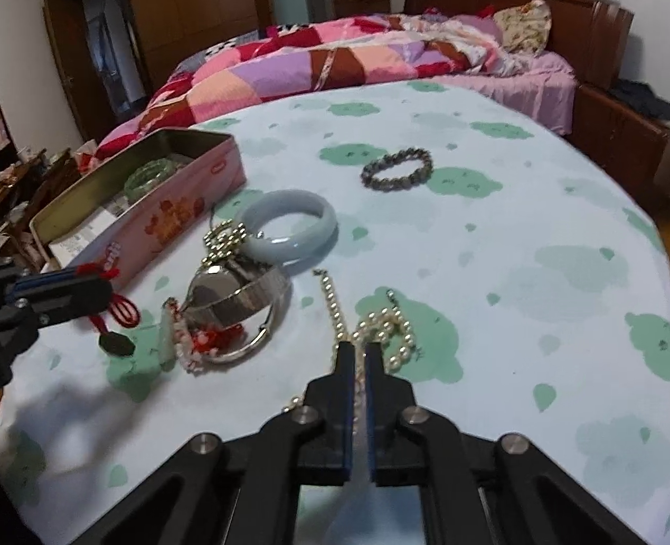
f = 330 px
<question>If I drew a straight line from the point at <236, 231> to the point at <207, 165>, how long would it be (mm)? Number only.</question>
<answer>95</answer>
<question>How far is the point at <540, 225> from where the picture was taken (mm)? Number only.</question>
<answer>190</answer>
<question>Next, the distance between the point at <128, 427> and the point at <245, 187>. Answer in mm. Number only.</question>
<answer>222</answer>
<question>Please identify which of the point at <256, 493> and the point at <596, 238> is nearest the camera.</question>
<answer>point at <256, 493></answer>
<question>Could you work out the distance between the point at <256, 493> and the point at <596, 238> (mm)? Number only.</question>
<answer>239</answer>
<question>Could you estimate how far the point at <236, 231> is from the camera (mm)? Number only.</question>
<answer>197</answer>
